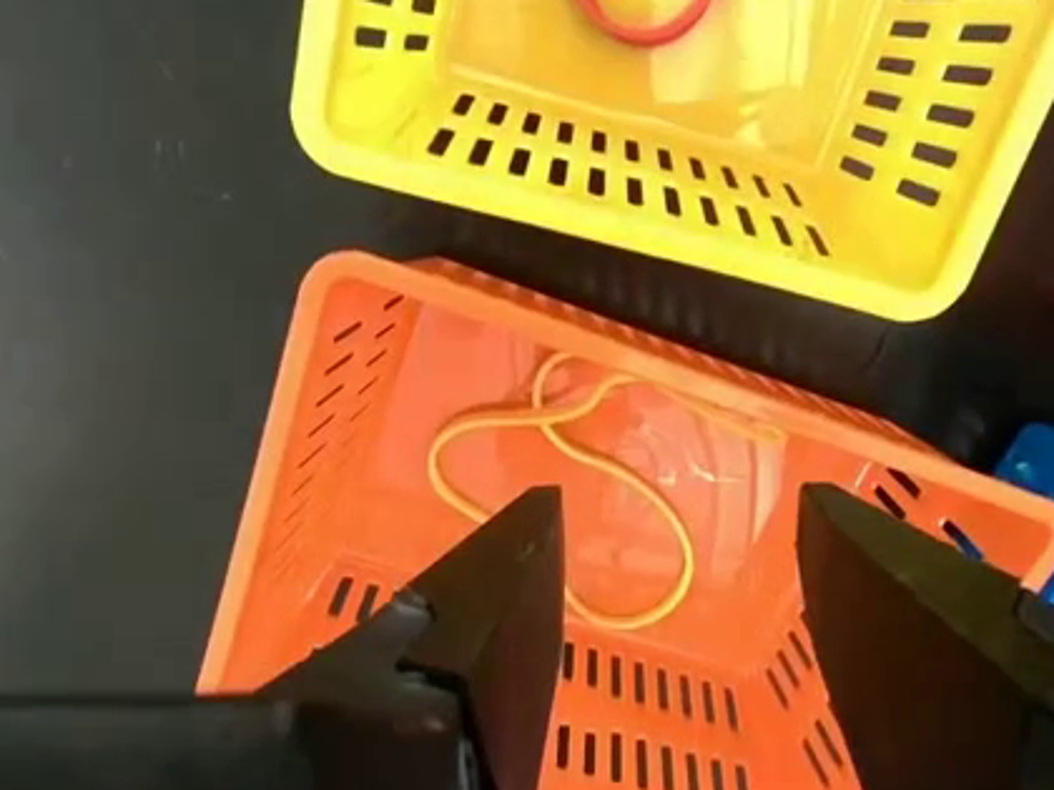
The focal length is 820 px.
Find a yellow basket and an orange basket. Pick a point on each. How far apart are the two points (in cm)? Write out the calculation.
Yellow basket: pixel (786, 151), depth ≈ 17.9 cm
Orange basket: pixel (691, 746), depth ≈ 21.3 cm
Offset across the image ≈ 14.7 cm
Depth offset = 21.3 - 17.9 = 3.4 cm
Total distance = √(offset across the image² + depth offset²) = √(14.7² + 3.4²) = 15.1 cm
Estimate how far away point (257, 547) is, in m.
0.153
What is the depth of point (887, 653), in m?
0.078
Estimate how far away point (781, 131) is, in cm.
17.8
